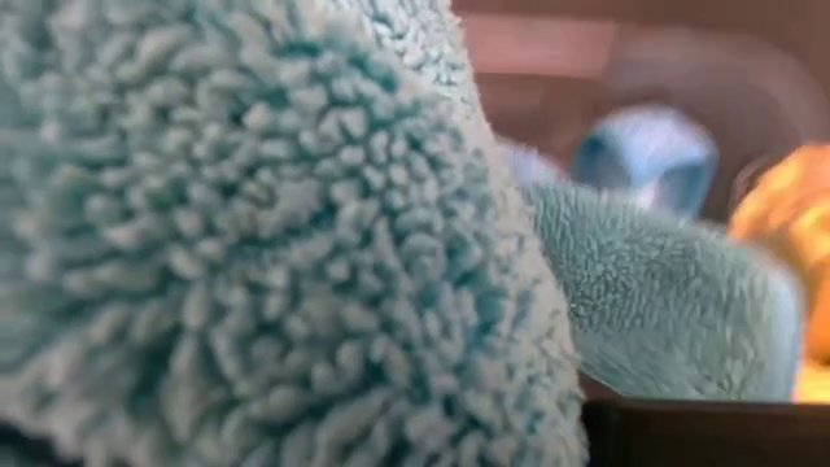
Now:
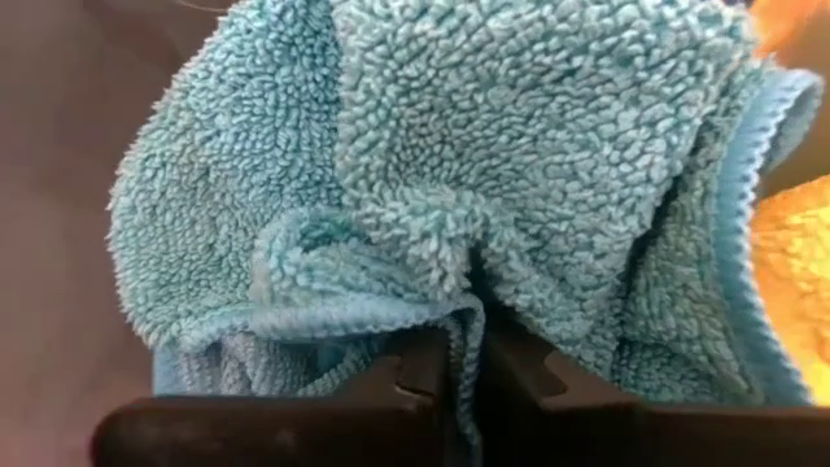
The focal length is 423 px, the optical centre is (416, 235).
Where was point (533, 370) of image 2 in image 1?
on the gripper
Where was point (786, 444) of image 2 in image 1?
on the gripper
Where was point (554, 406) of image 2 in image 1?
on the gripper
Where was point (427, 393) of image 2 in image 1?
on the gripper
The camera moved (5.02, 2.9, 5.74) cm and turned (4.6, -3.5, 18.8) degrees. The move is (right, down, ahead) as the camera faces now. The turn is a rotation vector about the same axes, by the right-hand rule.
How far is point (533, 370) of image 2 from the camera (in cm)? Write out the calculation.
Same point in image 1: it moves with the camera, so can't triangulate
Depth ≈ 6.6 cm
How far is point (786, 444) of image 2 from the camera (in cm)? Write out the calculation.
Same point in image 1: it moves with the camera, so can't triangulate
Depth ≈ 3.6 cm
